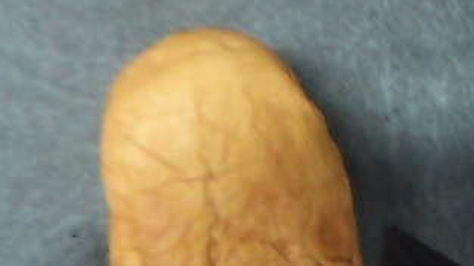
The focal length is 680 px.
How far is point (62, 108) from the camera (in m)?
0.169
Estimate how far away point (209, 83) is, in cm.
13.7
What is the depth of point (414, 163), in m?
0.169
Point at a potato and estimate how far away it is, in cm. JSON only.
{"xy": [235, 259], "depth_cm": 13.2}
